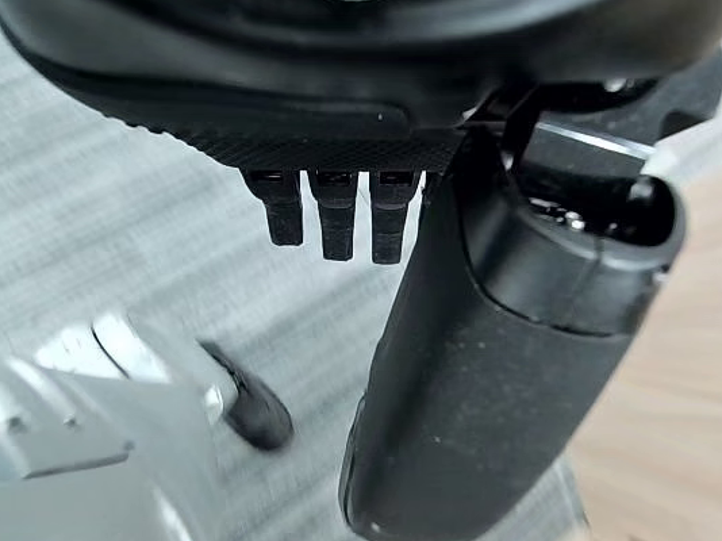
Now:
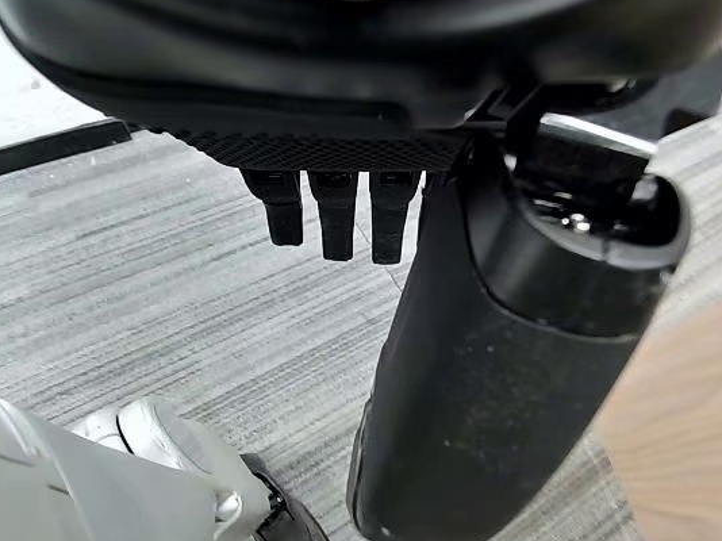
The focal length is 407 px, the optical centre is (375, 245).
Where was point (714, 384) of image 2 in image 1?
hidden
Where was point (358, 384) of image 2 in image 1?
[307, 270]
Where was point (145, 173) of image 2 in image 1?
hidden
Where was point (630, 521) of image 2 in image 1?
hidden
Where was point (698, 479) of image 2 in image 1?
hidden
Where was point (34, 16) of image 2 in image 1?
on the gripper
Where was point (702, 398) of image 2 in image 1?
hidden
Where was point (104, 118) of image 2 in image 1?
out of view
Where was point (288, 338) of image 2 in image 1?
[231, 225]
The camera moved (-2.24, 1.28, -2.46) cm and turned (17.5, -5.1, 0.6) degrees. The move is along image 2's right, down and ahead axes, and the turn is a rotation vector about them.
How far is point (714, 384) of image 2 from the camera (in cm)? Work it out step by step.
Match in image 1: hidden, so can't triangulate
Depth: about 38.3 cm
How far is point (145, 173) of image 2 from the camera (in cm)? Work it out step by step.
Match in image 1: hidden, so can't triangulate
Depth: about 68.3 cm
